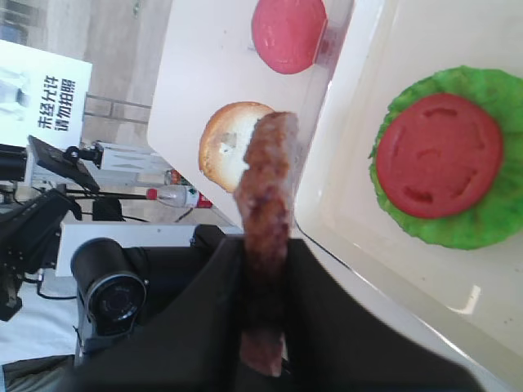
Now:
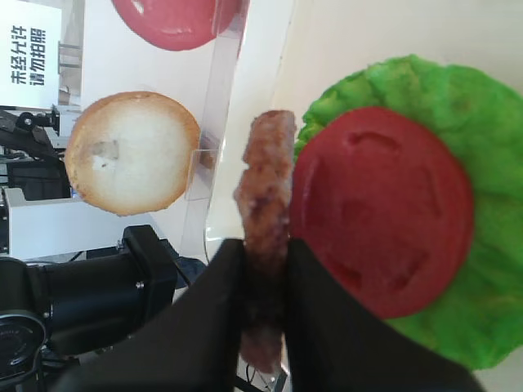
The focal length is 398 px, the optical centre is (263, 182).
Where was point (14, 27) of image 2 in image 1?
[47, 77]
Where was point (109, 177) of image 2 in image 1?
[227, 160]
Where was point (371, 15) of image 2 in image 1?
[429, 49]
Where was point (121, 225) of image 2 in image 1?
hidden
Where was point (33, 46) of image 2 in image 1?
[62, 94]
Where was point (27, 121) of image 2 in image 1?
[73, 153]
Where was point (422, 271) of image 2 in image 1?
[473, 181]
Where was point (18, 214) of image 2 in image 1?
[70, 230]
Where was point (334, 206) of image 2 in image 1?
[412, 156]
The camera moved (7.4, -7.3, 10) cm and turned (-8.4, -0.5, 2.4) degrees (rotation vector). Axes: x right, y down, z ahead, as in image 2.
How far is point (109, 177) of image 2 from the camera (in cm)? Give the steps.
Match in image 1: (227, 160)
Lens distortion: small
With the camera's turn undone = (227, 160) rotated by (8.4, 0.5, -2.4) degrees = (228, 102)
Disparity in x = 228 - 109 = 119 px
Pixels from centre = 228 - 263 = -35 px
Depth = (focal length * move right - pixels from centre * move ahead) / disparity = (398 * 7.4 - (-35) * 10) / 119 = (2945.2 - (-350)) / 119 = 3295.2 / 119 = 27.7 cm
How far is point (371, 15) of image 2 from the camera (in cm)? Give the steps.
Match in image 1: (429, 49)
Lens distortion: small
With the camera's turn undone = (429, 49) rotated by (8.4, 0.5, -2.4) degrees = (437, -28)
Disparity in x = 437 - 371 = 66 px
Pixels from centre = 437 - 263 = 174 px
Depth = (focal length * move right - pixels from centre * move ahead) / disparity = (398 * 7.4 - 174 * 10) / 66 = (2945.2 - 1740) / 66 = 1205.2 / 66 = 18.3 cm
